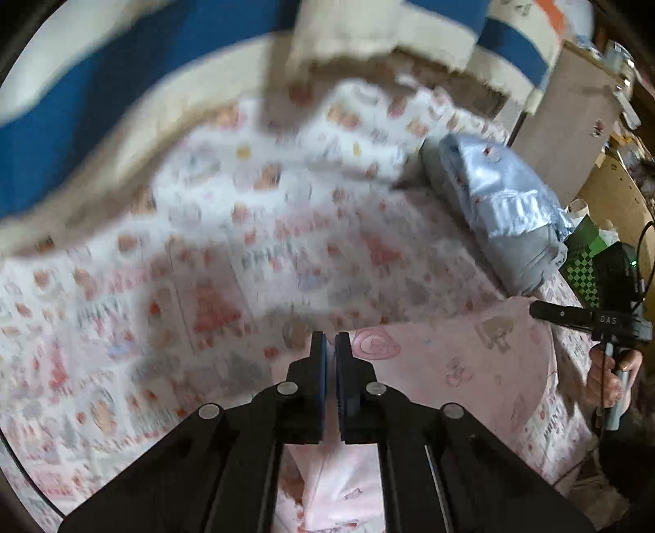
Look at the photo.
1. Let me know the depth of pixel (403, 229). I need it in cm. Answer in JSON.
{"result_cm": 29.5}
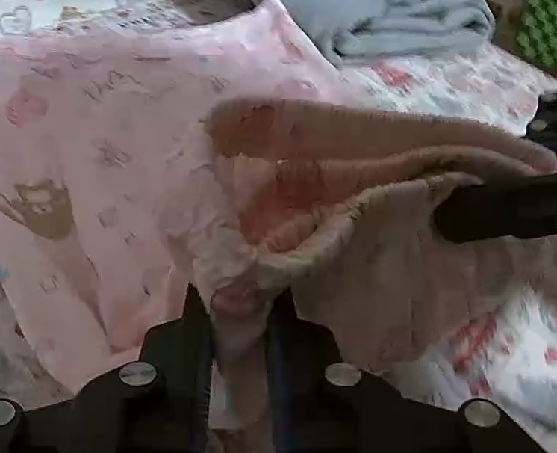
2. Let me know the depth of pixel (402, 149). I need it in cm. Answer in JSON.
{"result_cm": 12.5}
